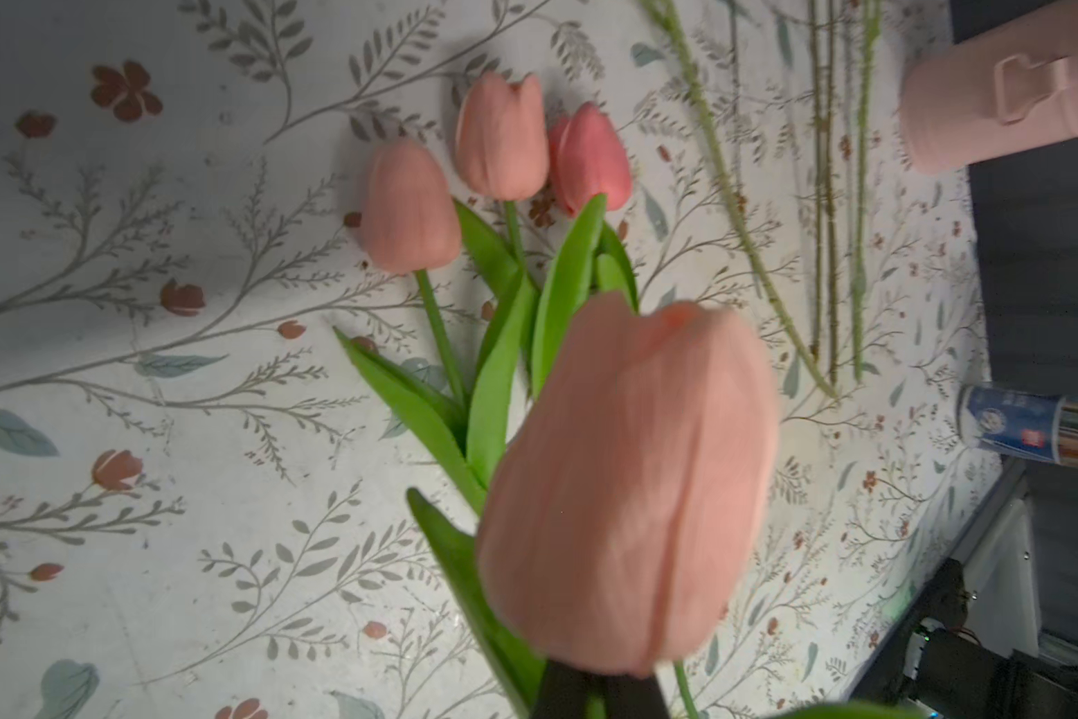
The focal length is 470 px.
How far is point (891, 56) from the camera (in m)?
0.38
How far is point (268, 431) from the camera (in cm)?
16.4
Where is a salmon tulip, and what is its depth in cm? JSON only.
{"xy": [500, 126], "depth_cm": 16.9}
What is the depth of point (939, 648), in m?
0.40
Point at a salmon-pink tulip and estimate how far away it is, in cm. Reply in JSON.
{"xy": [408, 227], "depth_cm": 15.3}
